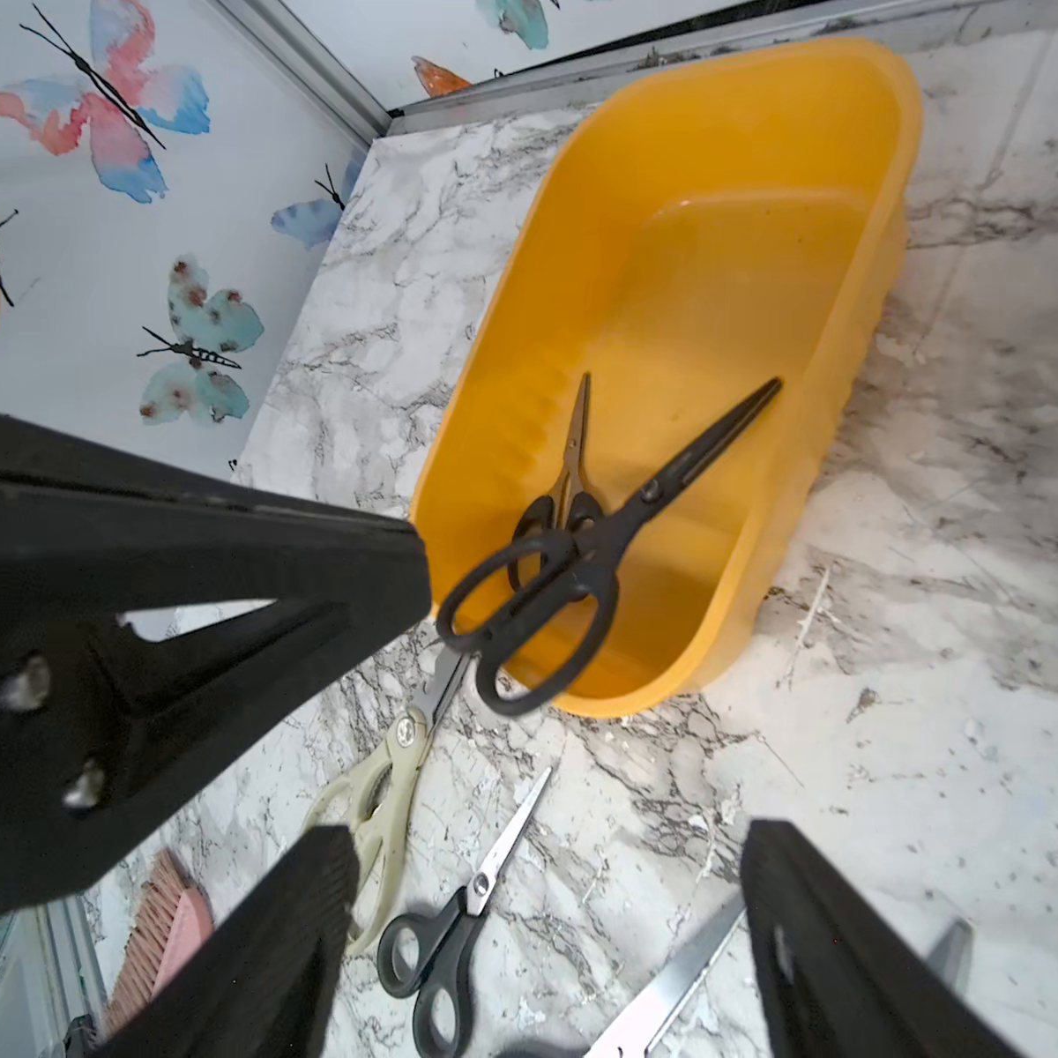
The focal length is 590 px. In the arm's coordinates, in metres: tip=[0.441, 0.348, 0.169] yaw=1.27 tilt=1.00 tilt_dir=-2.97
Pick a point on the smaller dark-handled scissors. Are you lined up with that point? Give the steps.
Smaller dark-handled scissors: at (447, 931)
Spot straight below the gripper: (786, 820)
Gap right in the image ≈ -0.160 m
Gap up in the image ≈ -0.049 m
Image right, in the arm's axes = (cos(yaw), sin(yaw)) = (cos(1.27), sin(1.27)) = (0.296, 0.955)
Image up, in the arm's axes = (-sin(yaw), cos(yaw)) = (-0.955, 0.296)
Move = gap right × image right + gap up × image up = -0.160 × (0.296, 0.955) + (-0.049) × (-0.955, 0.296) = (-0.001, -0.167) m
Goal = tip + move = (0.441, 0.348) + (-0.001, -0.167) = (0.440, 0.181) m
Distance to move = √((-0.001)² + (-0.167)²) = 0.167 m
Lined up (within 0.02 m)? 0.167 ≥ 0.02, so no
